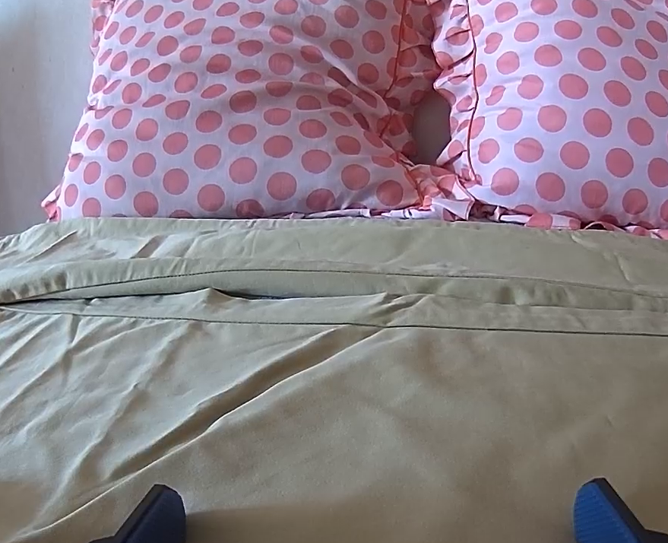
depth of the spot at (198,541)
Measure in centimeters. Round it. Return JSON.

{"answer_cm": 10}

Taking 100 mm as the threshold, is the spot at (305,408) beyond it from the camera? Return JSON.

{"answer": true}

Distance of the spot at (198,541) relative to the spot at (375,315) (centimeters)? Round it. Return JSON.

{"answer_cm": 14}

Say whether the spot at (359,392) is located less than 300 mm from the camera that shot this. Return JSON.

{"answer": true}

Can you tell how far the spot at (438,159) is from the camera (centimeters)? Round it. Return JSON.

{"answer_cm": 52}

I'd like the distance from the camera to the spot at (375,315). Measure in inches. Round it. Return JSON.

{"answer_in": 8}

